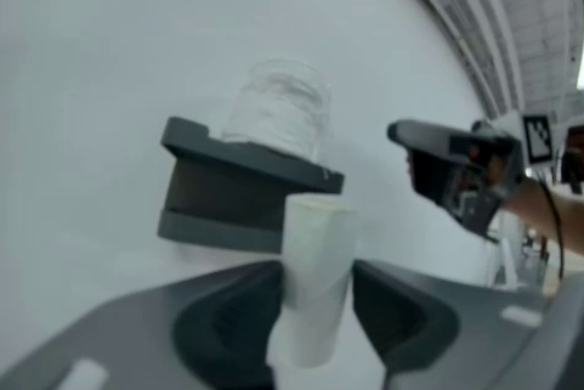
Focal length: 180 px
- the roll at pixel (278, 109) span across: 3.5 inches
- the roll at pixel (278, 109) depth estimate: 6.0 inches
